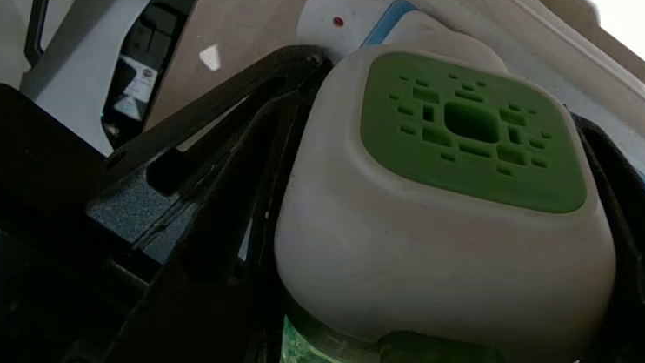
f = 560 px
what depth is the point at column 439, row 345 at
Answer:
8 centimetres
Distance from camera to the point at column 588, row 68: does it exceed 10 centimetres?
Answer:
yes
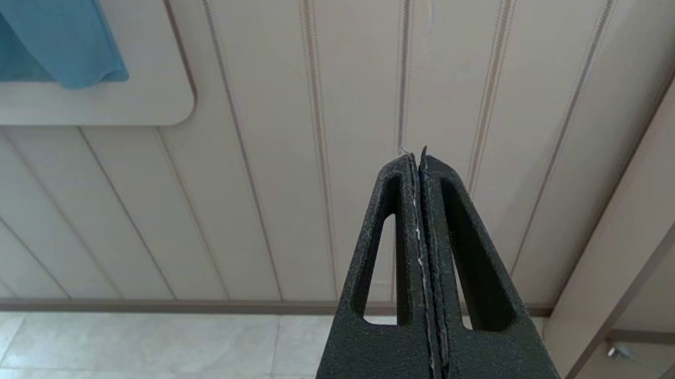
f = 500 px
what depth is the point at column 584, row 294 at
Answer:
89 centimetres
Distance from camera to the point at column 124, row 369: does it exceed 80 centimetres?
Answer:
yes
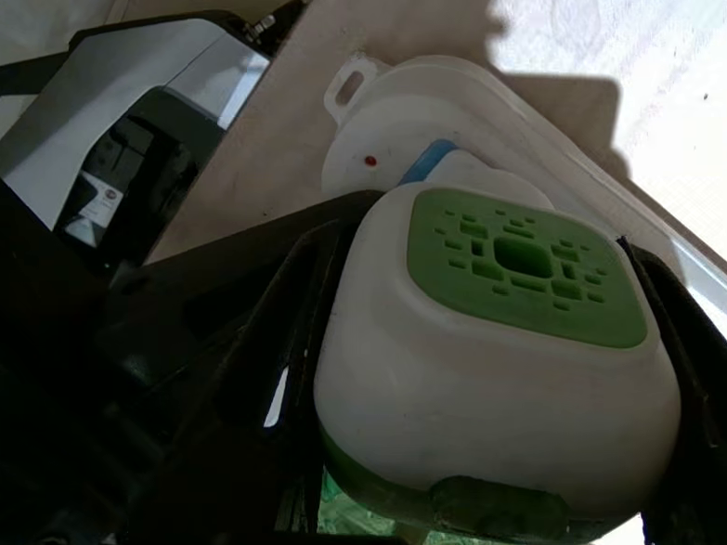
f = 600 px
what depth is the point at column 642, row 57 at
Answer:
16 centimetres
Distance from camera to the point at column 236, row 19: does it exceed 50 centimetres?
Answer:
yes
